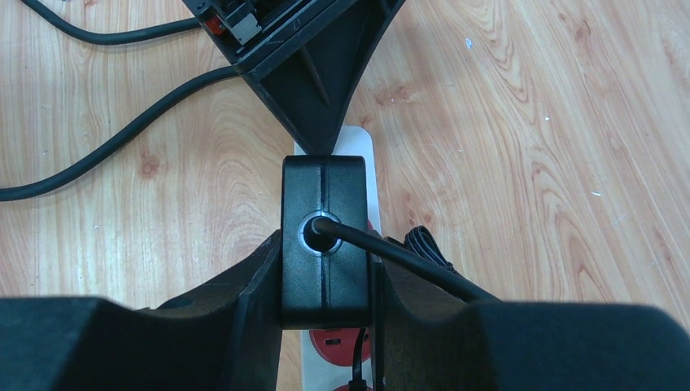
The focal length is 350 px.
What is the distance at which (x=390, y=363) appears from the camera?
7.5cm

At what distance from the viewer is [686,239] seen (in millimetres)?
246

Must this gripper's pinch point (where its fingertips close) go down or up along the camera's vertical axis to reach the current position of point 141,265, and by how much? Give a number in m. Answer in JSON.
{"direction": "down", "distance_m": 0.022}

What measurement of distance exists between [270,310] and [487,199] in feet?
0.590

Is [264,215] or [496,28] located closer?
[264,215]

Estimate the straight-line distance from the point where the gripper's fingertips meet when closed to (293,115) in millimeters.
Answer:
57

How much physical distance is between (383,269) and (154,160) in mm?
178

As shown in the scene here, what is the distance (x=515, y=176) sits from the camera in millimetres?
244

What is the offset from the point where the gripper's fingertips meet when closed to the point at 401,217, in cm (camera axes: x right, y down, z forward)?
(4.4, -0.4, 7.6)

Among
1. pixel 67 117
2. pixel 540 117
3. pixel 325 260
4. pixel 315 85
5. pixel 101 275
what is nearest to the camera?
pixel 325 260

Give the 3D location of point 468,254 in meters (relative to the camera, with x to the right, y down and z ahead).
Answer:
(0.081, 0.039, 0.224)

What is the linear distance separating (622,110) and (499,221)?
14.8 centimetres

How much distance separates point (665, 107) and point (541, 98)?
108 mm

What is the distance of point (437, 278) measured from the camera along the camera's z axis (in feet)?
0.300

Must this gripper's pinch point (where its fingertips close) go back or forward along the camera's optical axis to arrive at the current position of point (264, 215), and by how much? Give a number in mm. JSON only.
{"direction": "forward", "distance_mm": 65}

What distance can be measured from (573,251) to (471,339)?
0.797ft

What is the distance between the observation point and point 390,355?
0.252 feet

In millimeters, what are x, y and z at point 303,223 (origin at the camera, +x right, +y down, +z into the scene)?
(-13, 10, 121)

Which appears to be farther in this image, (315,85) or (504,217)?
(504,217)

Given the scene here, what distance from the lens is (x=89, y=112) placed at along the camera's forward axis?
0.218 meters

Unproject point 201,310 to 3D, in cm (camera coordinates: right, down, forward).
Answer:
(-2.7, 2.3, 6.7)

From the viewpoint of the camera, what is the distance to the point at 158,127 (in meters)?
0.221

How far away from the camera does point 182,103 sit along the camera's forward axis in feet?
0.749

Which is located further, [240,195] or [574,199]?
[574,199]

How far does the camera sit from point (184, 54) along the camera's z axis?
0.238m

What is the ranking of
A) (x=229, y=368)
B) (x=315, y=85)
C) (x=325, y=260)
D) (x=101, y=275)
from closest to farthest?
(x=229, y=368) < (x=325, y=260) < (x=315, y=85) < (x=101, y=275)

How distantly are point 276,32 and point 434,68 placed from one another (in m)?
0.174
